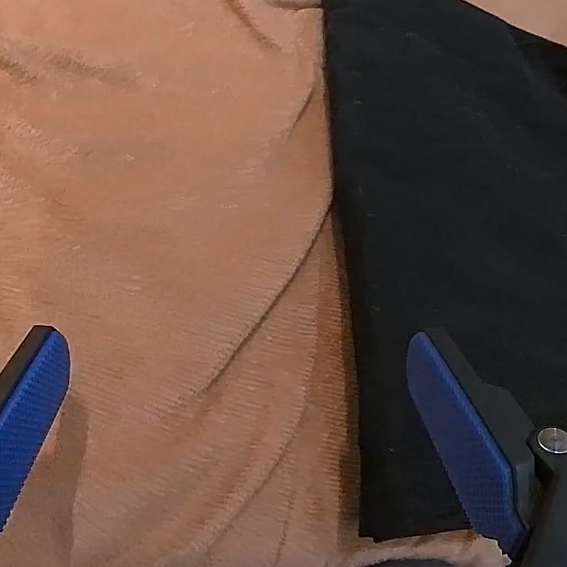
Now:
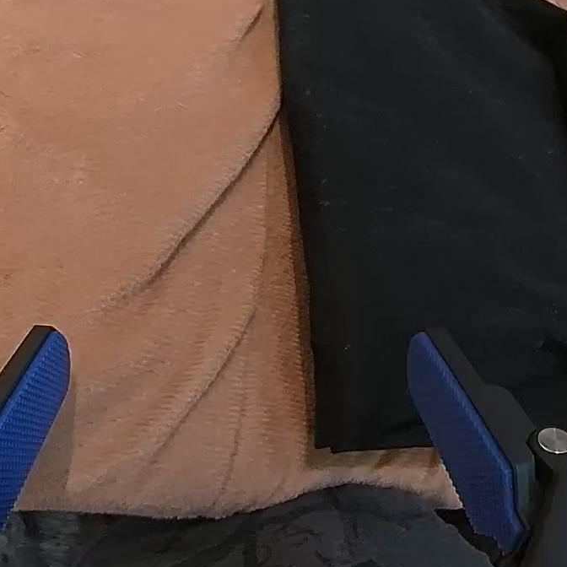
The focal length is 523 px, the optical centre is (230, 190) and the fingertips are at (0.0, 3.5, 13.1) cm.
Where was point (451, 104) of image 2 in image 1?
[499, 182]
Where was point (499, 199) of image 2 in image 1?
[542, 278]
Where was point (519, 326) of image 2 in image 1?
[559, 408]
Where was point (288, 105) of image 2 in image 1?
[340, 197]
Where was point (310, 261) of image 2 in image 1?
[359, 356]
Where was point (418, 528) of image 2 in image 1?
out of view
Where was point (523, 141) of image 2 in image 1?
out of view
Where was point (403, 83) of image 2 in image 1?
[453, 165]
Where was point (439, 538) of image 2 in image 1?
out of view
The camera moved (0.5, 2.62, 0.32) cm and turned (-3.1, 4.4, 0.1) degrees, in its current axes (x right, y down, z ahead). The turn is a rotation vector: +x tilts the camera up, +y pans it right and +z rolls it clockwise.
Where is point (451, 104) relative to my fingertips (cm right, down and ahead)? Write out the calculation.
Match in image 1: (499, 182)
Lens distortion: too large to triangulate
Depth ≈ 23.6 cm
Right of the camera ≈ 10.8 cm
Down from the camera ≈ -4.2 cm
From the fingertips = (right, down, depth) - fingertips = (10.8, -4.2, 23.6) - (0.0, 3.5, 13.1) = (10.8, -7.7, 10.5) cm
Would the fingertips close on that exact spot? no
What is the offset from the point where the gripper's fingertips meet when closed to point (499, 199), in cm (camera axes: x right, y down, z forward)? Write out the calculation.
Match in image 1: (542, 278)
Lens distortion: too large to triangulate
Depth ≈ 22.0 cm
Right of the camera ≈ 12.5 cm
Down from the camera ≈ 0.4 cm
From the fingertips = (right, down, depth) - fingertips = (12.5, 0.4, 22.0) - (0.0, 3.5, 13.1) = (12.5, -3.1, 8.9) cm
Would the fingertips close on that exact spot? no
